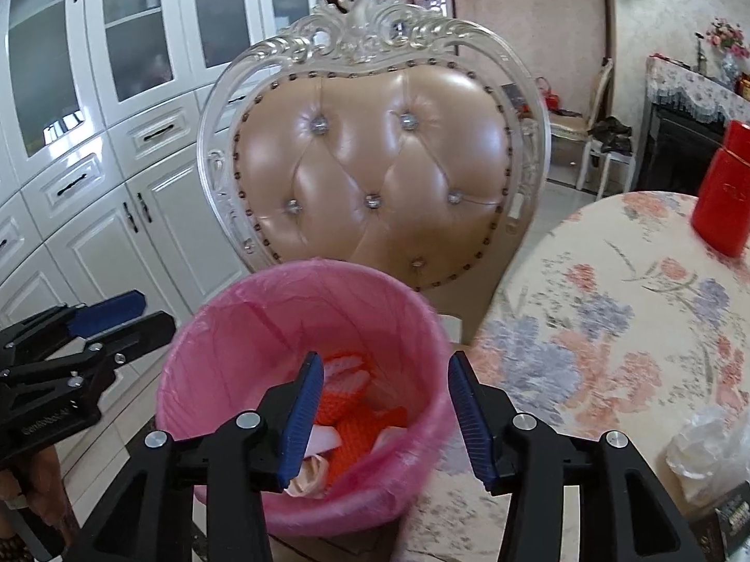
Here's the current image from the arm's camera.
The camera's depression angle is 41°.
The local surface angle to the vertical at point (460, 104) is 24°.
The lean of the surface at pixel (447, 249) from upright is 8°.
